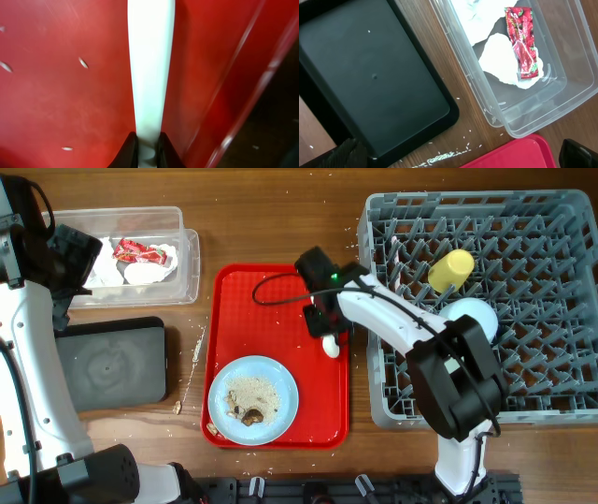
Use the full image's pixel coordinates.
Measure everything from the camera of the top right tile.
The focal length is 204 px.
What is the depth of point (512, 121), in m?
0.39
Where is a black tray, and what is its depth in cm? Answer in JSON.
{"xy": [365, 70], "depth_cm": 34.0}
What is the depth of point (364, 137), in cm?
34.6
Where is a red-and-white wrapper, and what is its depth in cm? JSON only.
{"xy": [521, 43], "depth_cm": 37.4}
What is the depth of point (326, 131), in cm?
30.3
